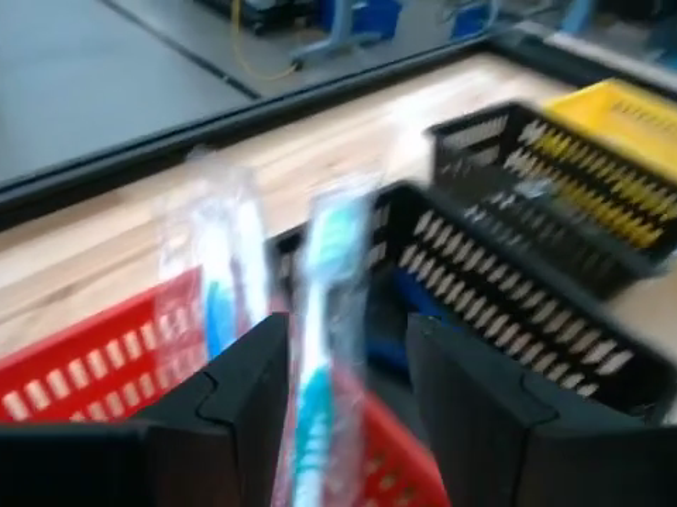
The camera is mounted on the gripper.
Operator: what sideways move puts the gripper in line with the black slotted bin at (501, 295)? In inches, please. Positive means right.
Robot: 3
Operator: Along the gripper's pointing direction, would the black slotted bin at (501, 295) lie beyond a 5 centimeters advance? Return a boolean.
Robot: true
